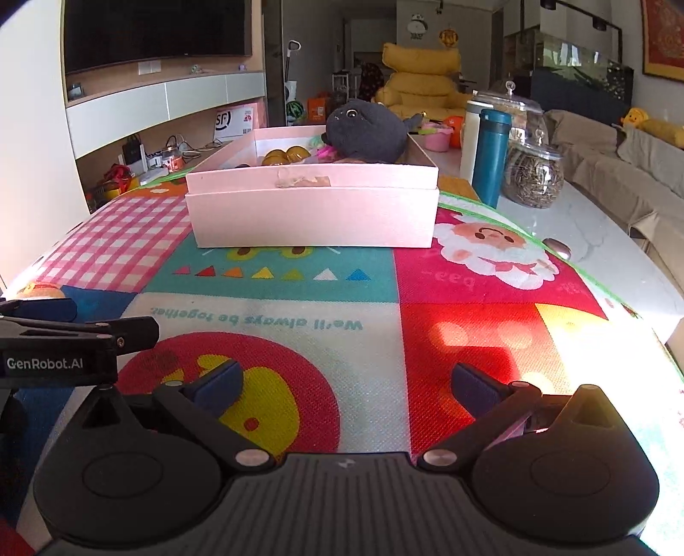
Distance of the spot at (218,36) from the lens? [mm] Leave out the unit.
1406

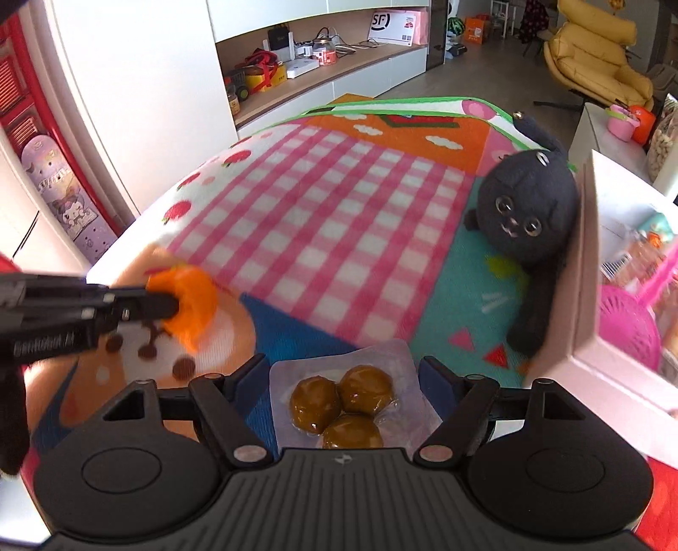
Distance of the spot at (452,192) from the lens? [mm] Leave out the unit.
248

